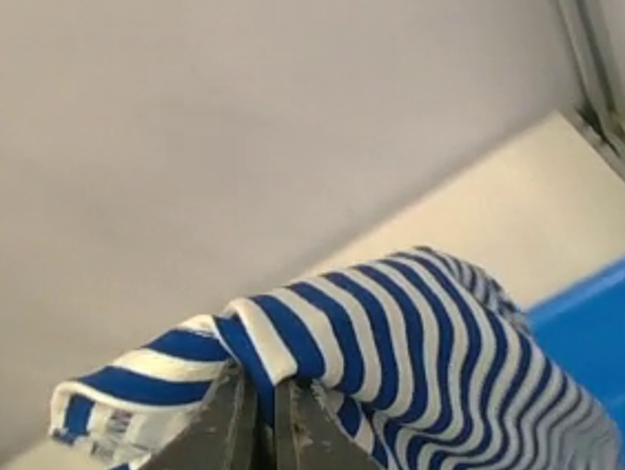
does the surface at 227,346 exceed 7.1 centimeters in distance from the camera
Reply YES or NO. YES
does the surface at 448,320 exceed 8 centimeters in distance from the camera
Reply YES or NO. YES
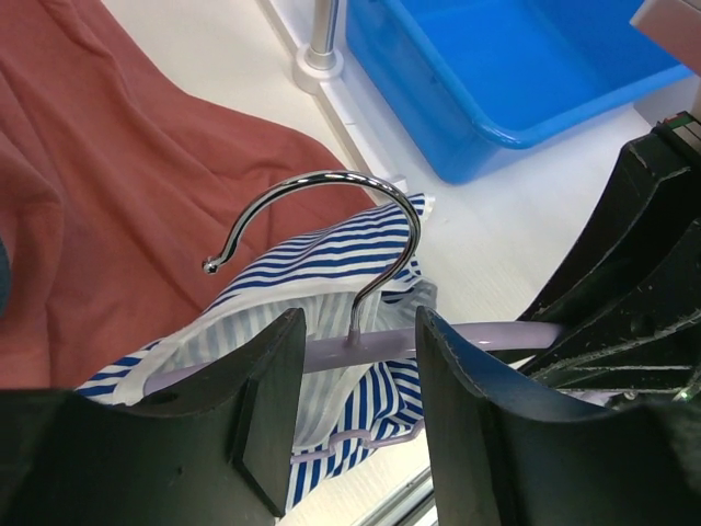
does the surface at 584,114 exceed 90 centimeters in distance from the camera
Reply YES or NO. NO
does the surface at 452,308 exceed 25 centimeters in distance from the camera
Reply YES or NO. YES
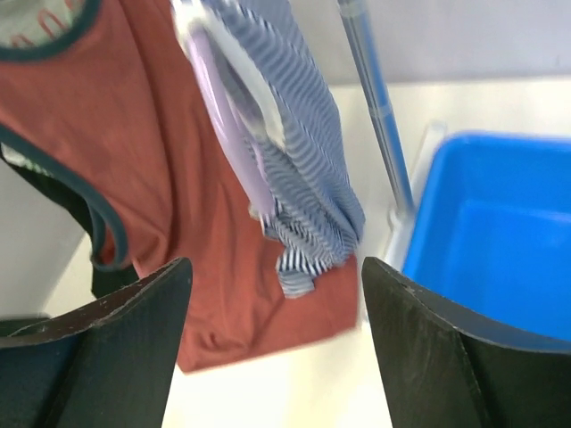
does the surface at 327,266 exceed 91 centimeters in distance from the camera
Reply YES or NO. NO
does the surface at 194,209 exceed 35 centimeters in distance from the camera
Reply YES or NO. YES
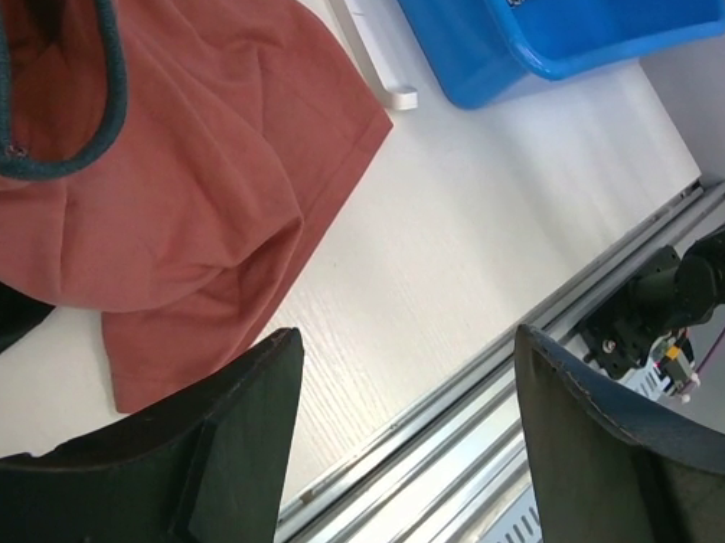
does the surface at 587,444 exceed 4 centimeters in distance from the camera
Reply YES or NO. YES
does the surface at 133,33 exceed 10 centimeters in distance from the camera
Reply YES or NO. YES
